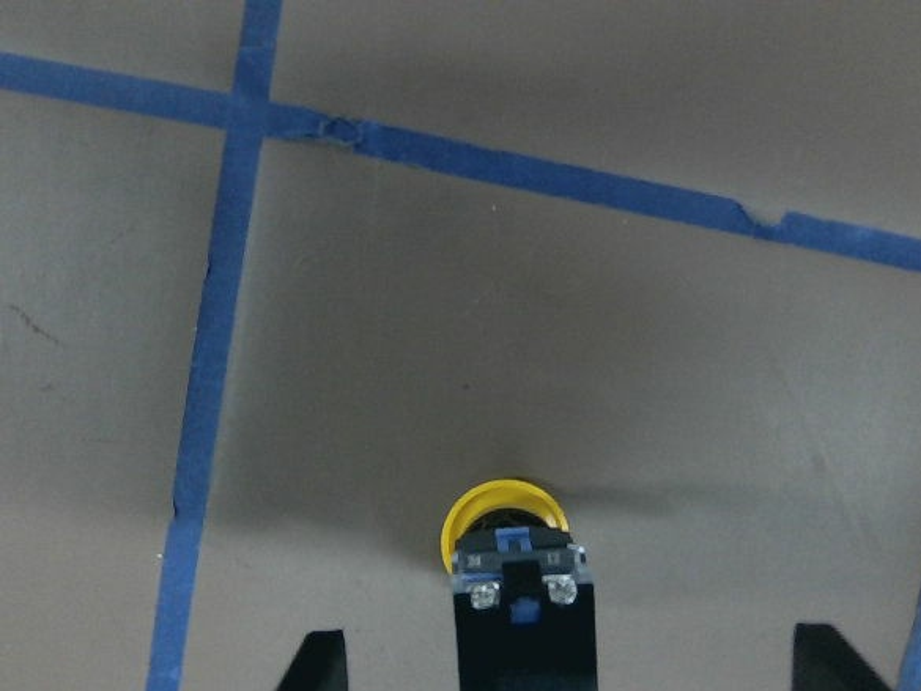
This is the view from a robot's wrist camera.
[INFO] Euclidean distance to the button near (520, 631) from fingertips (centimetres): 1.3
